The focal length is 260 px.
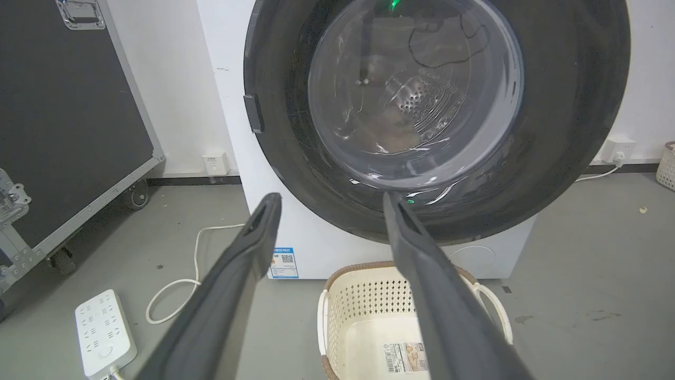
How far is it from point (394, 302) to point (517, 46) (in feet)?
1.728

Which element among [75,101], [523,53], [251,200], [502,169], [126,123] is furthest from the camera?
[126,123]

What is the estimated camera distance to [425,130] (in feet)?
1.567

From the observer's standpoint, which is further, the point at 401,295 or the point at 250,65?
the point at 401,295

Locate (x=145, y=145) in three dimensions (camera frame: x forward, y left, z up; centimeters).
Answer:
(104.9, 78.5, 15.5)

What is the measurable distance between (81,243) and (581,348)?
4.889ft

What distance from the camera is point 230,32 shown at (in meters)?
0.384

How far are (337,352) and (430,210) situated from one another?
0.330 meters

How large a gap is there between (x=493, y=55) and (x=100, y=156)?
44.43 inches

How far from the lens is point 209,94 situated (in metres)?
0.991

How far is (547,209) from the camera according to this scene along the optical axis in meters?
0.876

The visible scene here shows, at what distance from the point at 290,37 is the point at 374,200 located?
30.5 cm

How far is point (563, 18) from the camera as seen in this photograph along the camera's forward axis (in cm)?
30.7

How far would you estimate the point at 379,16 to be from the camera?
0.381m

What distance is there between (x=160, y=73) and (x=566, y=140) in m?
1.226

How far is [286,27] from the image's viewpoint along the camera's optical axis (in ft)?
1.186

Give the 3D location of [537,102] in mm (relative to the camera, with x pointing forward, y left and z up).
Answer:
(370, -296, 119)

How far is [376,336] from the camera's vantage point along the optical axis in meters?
0.553

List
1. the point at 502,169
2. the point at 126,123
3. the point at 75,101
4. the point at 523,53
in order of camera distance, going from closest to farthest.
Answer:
the point at 523,53 → the point at 502,169 → the point at 75,101 → the point at 126,123

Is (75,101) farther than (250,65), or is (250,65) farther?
(75,101)

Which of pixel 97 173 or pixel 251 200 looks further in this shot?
pixel 97 173

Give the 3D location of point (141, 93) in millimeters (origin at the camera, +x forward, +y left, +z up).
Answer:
(1011, 778, 363)

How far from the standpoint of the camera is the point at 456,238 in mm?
457
